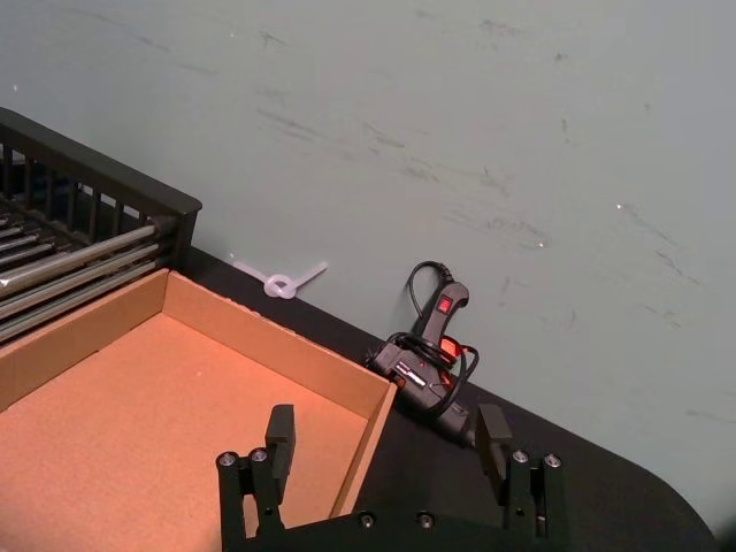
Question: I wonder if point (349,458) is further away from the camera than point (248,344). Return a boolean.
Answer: false

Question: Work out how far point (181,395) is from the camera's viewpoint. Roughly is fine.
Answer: about 30 cm

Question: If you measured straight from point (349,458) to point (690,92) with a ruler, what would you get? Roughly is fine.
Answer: about 33 cm

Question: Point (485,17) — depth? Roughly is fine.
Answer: about 32 cm

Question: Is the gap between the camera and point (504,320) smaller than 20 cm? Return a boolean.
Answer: false

